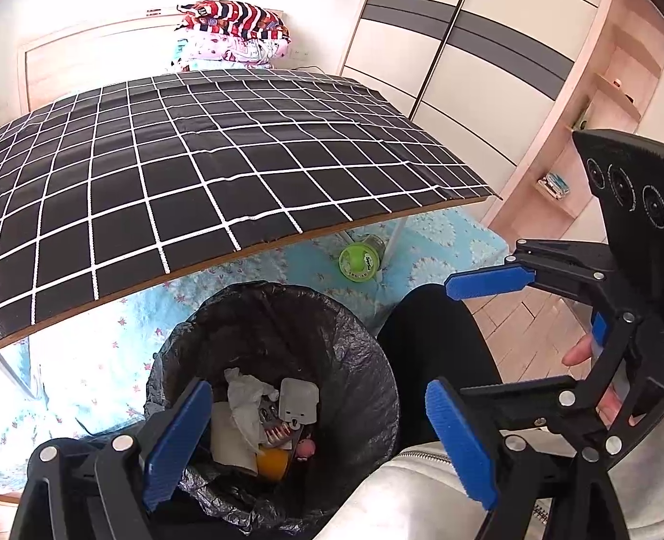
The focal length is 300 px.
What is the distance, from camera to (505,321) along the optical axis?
1.36 metres

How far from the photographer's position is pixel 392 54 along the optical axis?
1741 millimetres

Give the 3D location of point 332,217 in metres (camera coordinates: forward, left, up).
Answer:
(0.233, 0.000, 0.042)

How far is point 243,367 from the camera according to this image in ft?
1.18

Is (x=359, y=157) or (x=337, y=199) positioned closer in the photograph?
(x=337, y=199)

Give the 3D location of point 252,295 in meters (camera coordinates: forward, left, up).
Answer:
(0.287, 0.079, -0.025)

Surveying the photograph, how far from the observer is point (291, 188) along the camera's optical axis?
24.3 cm

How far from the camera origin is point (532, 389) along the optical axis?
0.283ft

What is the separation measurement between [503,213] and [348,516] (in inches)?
72.44

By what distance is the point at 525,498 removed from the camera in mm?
41

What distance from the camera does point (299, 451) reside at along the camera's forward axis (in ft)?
1.11

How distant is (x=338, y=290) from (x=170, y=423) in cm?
46.8

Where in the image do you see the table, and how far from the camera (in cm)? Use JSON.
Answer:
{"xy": [196, 164], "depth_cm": 22.9}

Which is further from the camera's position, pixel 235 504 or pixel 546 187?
pixel 546 187

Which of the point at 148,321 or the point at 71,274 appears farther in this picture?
the point at 148,321

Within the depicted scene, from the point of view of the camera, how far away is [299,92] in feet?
1.44

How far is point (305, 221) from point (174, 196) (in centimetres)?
10.3

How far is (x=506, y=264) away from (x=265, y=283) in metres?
0.22
